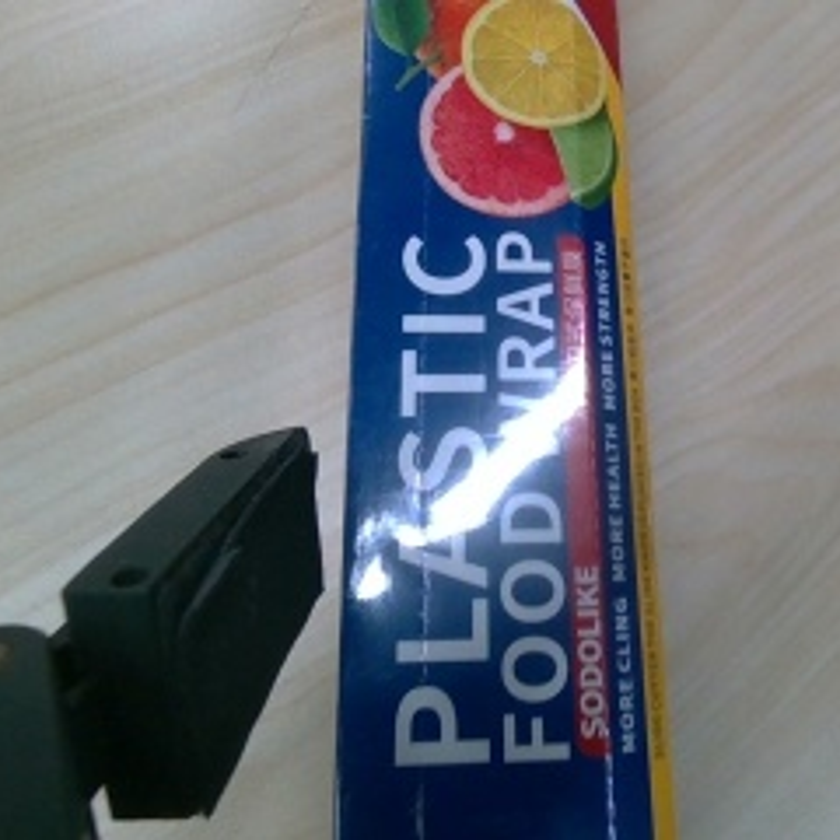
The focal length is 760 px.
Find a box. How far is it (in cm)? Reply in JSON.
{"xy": [502, 743], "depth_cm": 10.9}
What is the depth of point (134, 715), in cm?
6.6
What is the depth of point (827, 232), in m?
0.212
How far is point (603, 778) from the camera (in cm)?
10.9
